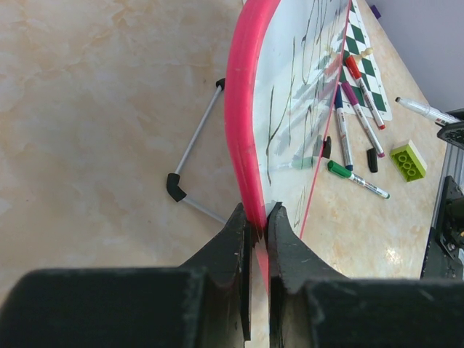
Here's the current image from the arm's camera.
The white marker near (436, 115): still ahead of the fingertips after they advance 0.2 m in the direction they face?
No
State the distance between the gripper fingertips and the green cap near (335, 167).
It measures 0.304 m.
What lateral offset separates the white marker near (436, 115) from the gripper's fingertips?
My estimate is 0.156 m right.
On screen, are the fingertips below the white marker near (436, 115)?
Yes.
